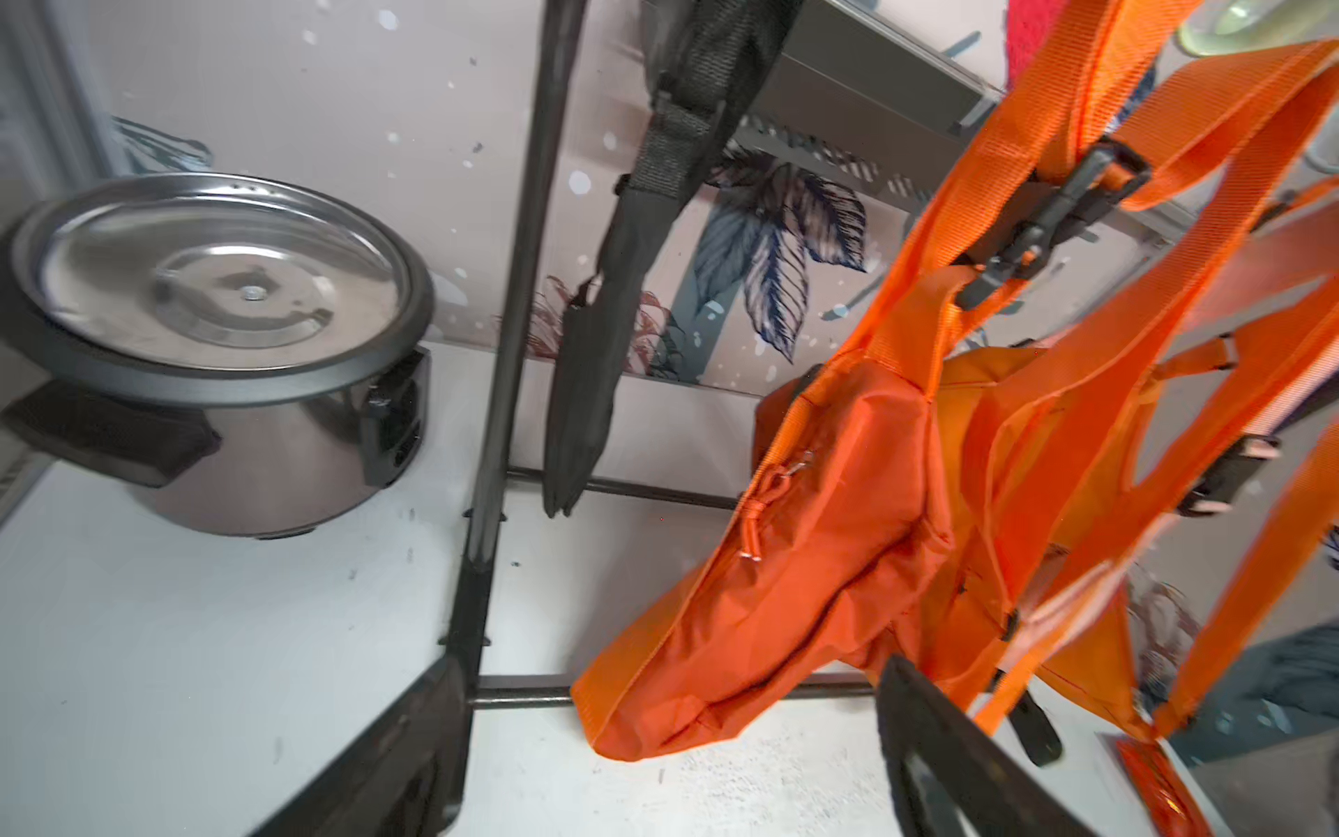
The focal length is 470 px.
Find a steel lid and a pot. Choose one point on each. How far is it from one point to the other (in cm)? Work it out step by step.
Steel lid: at (197, 271), depth ≈ 29.4 cm
Pot: at (220, 309), depth ≈ 28.1 cm
Offset in the image plane ≈ 3.6 cm
Depth offset = 29.4 - 28.1 = 1.3 cm
Distance = √(offset in the image plane² + depth offset²) = √(3.6² + 1.3²) = 3.8 cm
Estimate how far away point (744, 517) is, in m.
0.274
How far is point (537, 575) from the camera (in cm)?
41.7
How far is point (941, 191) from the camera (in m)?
0.218
